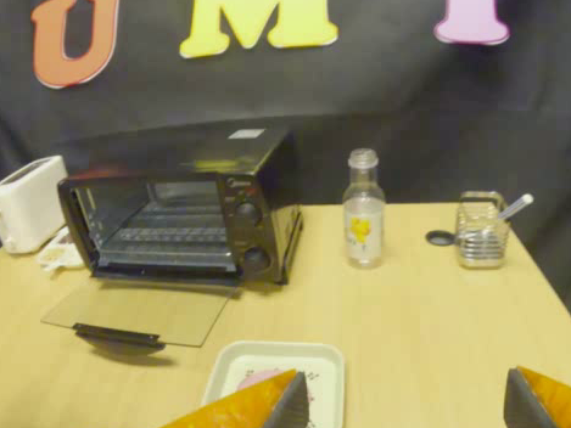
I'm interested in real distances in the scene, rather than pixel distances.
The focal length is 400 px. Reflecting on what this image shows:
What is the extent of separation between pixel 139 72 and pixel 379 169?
25.65 inches

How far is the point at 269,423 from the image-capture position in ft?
0.350

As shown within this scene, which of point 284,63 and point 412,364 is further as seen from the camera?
point 284,63

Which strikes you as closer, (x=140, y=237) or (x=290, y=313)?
(x=290, y=313)

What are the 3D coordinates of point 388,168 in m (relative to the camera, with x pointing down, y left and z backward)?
(-0.119, -0.231, -0.856)

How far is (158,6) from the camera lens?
0.790m

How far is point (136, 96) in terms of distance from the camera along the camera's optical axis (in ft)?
2.894

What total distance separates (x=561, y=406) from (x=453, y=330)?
1.220 feet

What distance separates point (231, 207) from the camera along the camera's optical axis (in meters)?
0.504

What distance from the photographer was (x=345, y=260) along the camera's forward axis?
611mm

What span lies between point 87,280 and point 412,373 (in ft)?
1.875

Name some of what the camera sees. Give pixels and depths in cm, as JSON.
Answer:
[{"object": "white square plate", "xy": [320, 361], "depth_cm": 41.4}, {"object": "oven", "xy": [183, 212], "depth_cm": 74.1}]

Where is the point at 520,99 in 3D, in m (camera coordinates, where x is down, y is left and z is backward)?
(-0.304, -0.503, -0.719)

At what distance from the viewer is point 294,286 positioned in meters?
0.561

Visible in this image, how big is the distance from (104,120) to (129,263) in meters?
0.520

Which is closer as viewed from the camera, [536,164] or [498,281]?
[498,281]

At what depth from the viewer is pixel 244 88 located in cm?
84.5

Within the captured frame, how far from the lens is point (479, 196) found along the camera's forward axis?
58.9 cm
